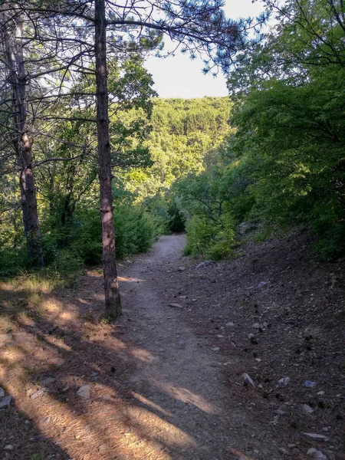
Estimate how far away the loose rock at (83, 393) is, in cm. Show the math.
Endpoints: (85, 385), (85, 399)
True size ~ 17.7 cm
Apparent size = 399 - 385 = 14 px
Focal length ~ 310 px
Depth = focal length * true size / apparent size = 310 * 17.7 / 14 = 391.9 cm
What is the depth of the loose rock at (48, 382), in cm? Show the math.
Endpoints: (40, 384), (54, 378)
True size ~ 19.4 cm
Apparent size = sqrt((54 - 40)**2 + (384 - 378)**2) = 15 px
Depth = focal length * true size / apparent size = 310 * 19.4 / 15 = 400.9 cm
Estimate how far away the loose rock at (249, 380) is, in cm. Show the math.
Endpoints: (243, 373), (254, 388)
True size ~ 22.6 cm
Apparent size = sqrt((254 - 243)**2 + (388 - 373)**2) = 19 px
Depth = focal length * true size / apparent size = 310 * 22.6 / 19 = 368.7 cm
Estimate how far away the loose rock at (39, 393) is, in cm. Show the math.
Endpoints: (30, 398), (45, 387)
True size ~ 21.4 cm
Apparent size = sqrt((45 - 30)**2 + (398 - 387)**2) = 19 px
Depth = focal length * true size / apparent size = 310 * 21.4 / 19 = 349.2 cm
